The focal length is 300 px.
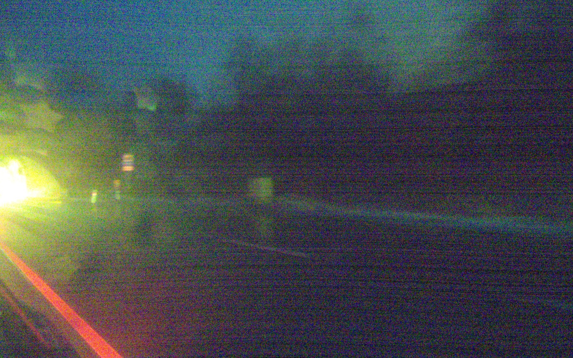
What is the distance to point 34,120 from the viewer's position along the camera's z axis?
38.2 meters

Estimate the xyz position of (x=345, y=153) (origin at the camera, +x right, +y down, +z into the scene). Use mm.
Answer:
(3527, -1327, 16502)

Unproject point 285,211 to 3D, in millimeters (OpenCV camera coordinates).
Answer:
(159, 1615, 14849)

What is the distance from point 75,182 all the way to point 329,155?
94.7 feet

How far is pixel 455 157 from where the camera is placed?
1258cm

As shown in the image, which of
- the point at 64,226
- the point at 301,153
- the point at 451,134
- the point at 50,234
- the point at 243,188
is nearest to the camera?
the point at 50,234

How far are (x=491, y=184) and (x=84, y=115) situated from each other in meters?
39.2

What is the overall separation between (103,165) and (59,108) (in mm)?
12298

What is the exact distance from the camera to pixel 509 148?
11.9 meters

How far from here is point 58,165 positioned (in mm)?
34171

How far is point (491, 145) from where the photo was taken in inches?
459

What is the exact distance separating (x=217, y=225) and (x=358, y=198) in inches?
514

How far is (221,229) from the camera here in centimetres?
2240

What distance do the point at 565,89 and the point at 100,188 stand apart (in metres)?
36.3

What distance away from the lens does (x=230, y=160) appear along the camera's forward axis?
22.9 metres

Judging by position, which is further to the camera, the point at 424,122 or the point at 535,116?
the point at 424,122

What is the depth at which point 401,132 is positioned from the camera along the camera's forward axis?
14.4 meters

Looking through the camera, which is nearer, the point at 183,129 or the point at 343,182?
the point at 343,182

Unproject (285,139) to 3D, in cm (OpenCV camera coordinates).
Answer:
(24, -238, 1892)

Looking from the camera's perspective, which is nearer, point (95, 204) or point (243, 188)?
point (243, 188)

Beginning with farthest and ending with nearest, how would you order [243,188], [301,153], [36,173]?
[36,173] → [301,153] → [243,188]

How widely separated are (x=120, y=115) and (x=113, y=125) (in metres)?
1.36

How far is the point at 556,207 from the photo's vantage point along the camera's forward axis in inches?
370
